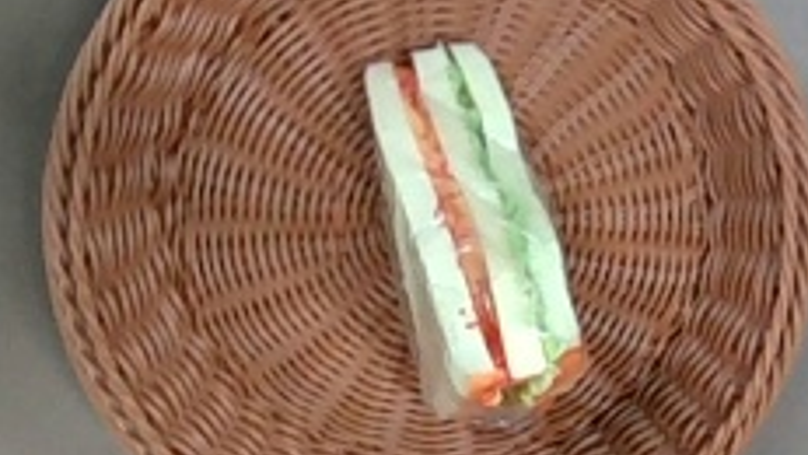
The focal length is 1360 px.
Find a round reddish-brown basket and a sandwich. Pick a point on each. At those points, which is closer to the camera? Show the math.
Round reddish-brown basket: pixel (215, 225), depth ≈ 55.2 cm
Sandwich: pixel (470, 236), depth ≈ 47.5 cm
Compare the depths: 47.5 < 55.2
Closer to the camera: sandwich
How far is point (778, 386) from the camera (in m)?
0.531
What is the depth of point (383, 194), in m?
0.551
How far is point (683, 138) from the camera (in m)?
0.550
